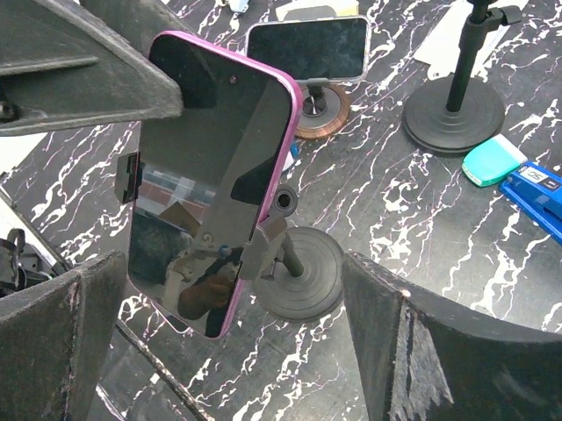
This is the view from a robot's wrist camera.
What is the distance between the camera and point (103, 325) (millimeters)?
121 millimeters
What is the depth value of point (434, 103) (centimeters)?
47.9 centimeters
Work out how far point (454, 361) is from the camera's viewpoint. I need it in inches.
2.8 inches
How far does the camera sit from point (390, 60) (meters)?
0.543 meters
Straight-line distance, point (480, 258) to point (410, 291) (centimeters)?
35.9 centimeters
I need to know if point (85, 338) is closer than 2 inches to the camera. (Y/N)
N
